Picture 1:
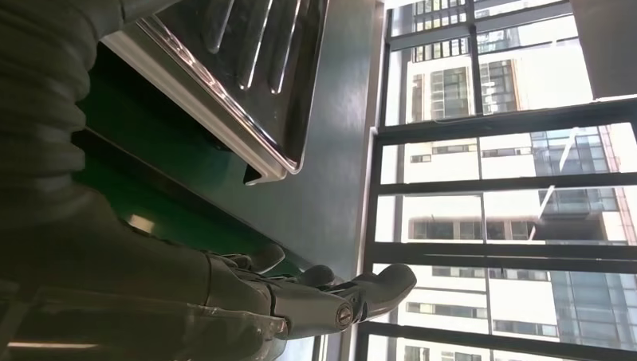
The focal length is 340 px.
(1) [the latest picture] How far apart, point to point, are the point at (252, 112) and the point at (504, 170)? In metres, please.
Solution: 2.54 meters
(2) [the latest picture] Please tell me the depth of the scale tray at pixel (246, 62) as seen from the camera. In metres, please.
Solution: 0.17 meters
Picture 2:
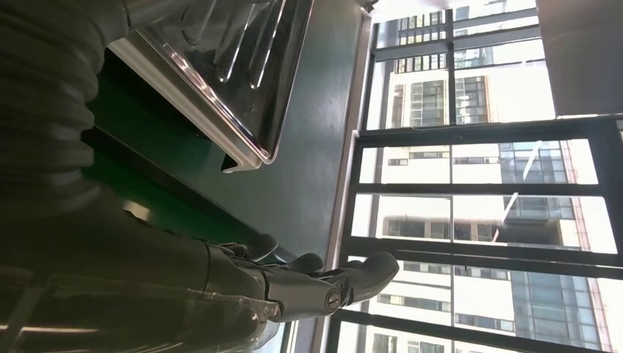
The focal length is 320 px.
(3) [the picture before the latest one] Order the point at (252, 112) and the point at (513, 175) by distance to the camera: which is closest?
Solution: The point at (252, 112)
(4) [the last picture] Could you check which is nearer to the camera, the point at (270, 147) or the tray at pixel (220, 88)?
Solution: The tray at pixel (220, 88)
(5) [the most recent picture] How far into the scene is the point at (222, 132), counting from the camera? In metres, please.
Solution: 0.18 meters
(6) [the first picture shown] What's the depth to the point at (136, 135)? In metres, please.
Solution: 0.17 meters
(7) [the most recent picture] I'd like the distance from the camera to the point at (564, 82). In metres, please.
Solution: 1.83 meters
